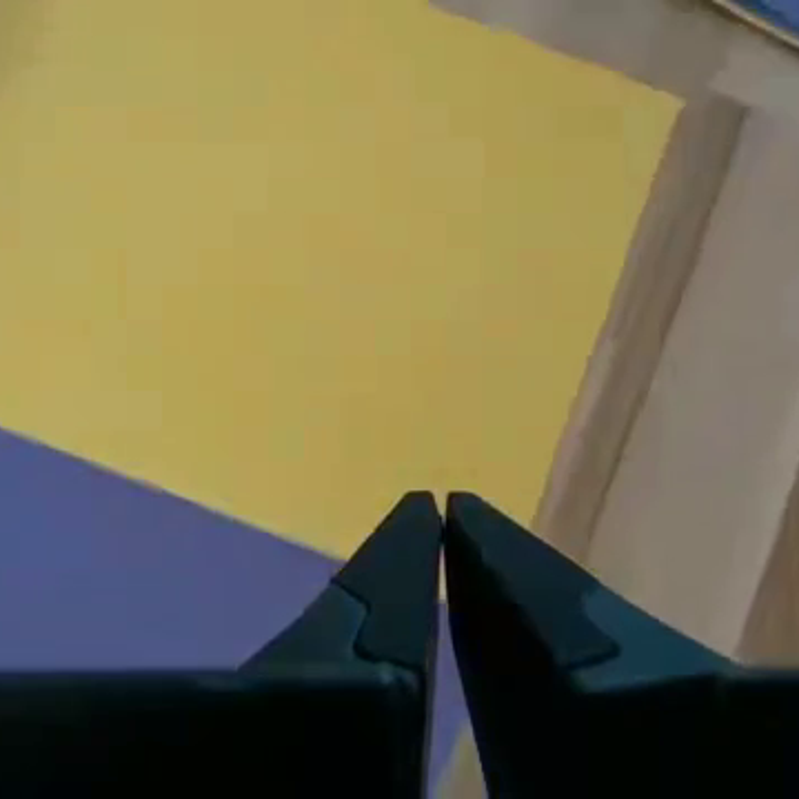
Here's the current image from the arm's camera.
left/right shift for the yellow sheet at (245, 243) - left by 7 cm
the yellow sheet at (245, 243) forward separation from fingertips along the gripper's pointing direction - 21 cm
